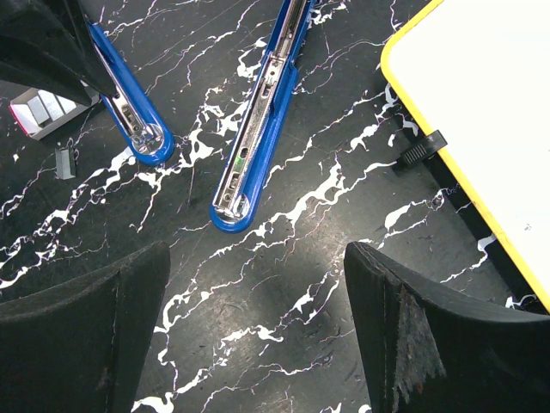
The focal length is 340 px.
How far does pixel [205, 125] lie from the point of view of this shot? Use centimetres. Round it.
30
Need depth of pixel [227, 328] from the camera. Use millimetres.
269
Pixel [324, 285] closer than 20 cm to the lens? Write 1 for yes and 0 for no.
0
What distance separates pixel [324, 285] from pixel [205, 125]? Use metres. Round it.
0.17
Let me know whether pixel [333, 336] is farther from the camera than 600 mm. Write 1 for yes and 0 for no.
0
